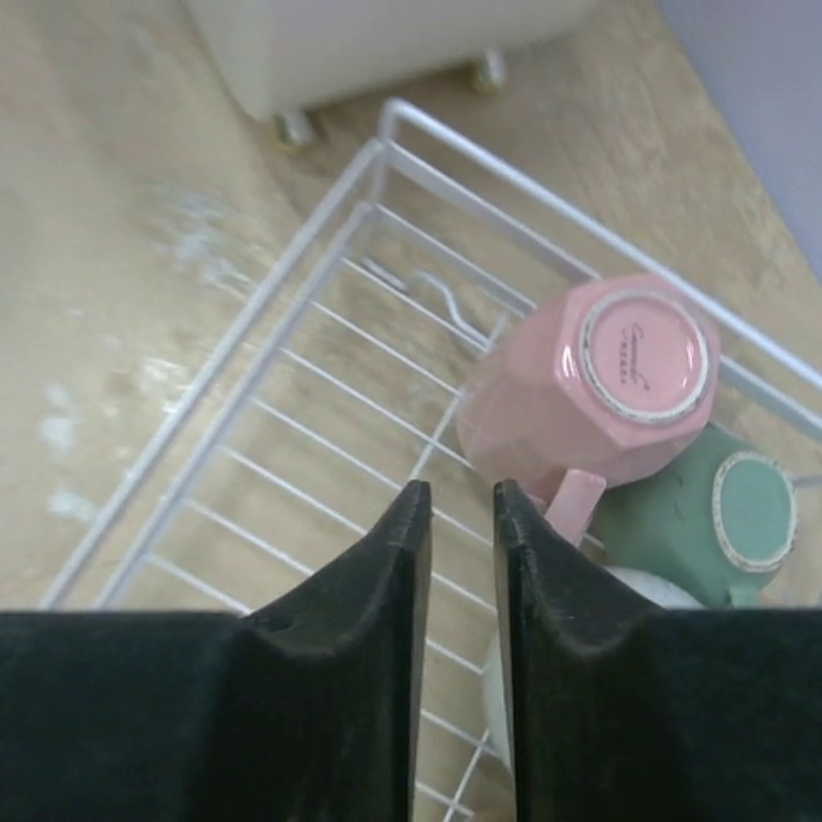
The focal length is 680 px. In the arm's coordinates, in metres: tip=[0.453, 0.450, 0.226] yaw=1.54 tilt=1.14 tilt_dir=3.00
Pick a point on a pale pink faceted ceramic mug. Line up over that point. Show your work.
Pale pink faceted ceramic mug: at (586, 401)
Where the gripper would land: (374, 541)
Gap right in the picture: about 0.053 m
Gap up in the picture: about 0.037 m
Picture right, in the arm's axes = (cos(yaw), sin(yaw)) = (cos(1.54), sin(1.54)) = (0.031, 1.000)
Picture up, in the arm's axes = (-sin(yaw), cos(yaw)) = (-1.000, 0.031)
Move = gap right * picture right + gap up * picture up = 0.053 * (0.031, 1.000) + 0.037 * (-1.000, 0.031) = (-0.035, 0.054) m
Goal = tip + move = (0.453, 0.450) + (-0.035, 0.054) = (0.418, 0.504) m
Length of the move = sqrt((-0.035)^2 + 0.054^2) = 0.064 m
Lined up before moving (within 0.02 m)? 0.064 >= 0.02, so no
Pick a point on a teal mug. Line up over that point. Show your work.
Teal mug: at (708, 526)
Where the gripper would land: (374, 541)
Gap right in the picture: about 0.126 m
Gap up in the picture: about 0.002 m
Picture right, in the arm's axes = (cos(yaw), sin(yaw)) = (cos(1.54), sin(1.54)) = (0.031, 1.000)
Picture up, in the arm's axes = (-sin(yaw), cos(yaw)) = (-1.000, 0.031)
Move = gap right * picture right + gap up * picture up = 0.126 * (0.031, 1.000) + 0.002 * (-1.000, 0.031) = (0.002, 0.126) m
Goal = tip + move = (0.453, 0.450) + (0.002, 0.126) = (0.455, 0.576) m
Length of the move = sqrt(0.002^2 + 0.126^2) = 0.126 m
Lined up before moving (within 0.02 m)? 0.126 >= 0.02, so no
